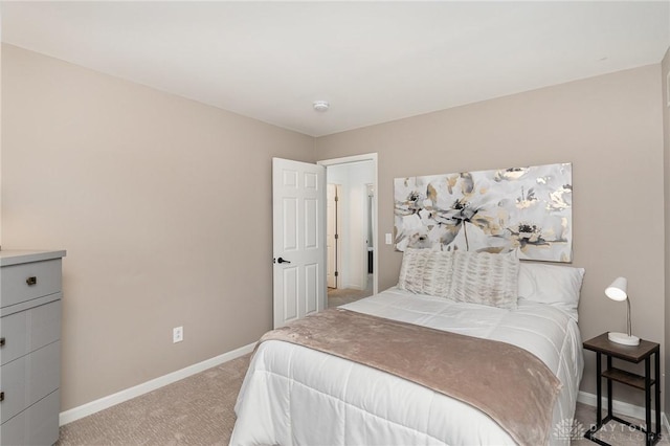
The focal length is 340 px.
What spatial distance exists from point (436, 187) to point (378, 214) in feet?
2.36

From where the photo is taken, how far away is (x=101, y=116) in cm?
243

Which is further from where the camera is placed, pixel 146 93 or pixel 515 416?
pixel 146 93

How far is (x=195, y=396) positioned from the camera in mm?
2605

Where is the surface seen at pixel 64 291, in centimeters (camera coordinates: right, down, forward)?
(-181, 46, 226)

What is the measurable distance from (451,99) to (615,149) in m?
1.26

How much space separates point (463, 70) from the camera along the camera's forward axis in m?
2.42

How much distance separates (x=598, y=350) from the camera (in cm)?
207

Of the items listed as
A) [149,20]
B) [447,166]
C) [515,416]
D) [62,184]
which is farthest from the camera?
[447,166]

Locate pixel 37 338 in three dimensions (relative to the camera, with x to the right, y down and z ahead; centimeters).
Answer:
(-162, 63, 184)

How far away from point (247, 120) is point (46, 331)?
7.83ft

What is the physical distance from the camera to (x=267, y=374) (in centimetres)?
186

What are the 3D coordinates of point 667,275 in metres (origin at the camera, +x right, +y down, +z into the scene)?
(2.16, 0.34, 2.20)

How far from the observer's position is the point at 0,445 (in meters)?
1.65

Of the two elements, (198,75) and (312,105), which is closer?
(198,75)

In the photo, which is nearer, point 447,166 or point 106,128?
point 106,128

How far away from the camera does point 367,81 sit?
2598mm

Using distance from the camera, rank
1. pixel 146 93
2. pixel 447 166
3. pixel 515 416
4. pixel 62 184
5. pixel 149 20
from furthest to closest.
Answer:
pixel 447 166
pixel 146 93
pixel 62 184
pixel 149 20
pixel 515 416

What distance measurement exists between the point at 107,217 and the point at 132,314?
2.52ft

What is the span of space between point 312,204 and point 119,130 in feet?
6.75

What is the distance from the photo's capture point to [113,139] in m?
2.49

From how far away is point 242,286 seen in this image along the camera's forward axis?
3.41 m

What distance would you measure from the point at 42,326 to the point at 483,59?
3113mm
